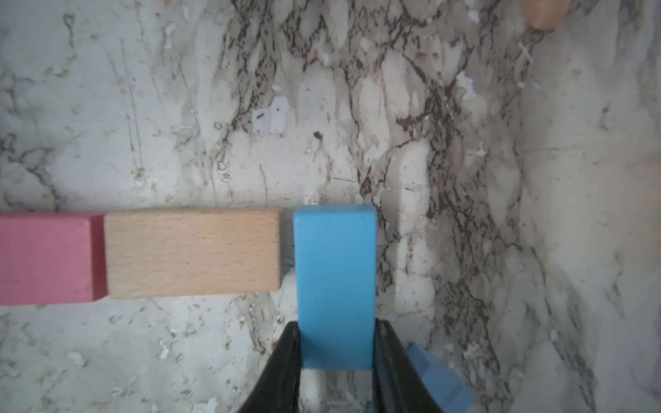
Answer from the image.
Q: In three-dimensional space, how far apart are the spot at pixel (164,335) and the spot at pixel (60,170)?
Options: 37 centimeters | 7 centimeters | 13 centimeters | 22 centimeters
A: 7 centimeters
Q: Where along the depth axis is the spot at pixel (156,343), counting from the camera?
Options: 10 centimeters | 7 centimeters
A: 10 centimeters
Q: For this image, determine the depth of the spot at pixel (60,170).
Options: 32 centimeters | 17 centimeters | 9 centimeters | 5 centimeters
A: 9 centimeters
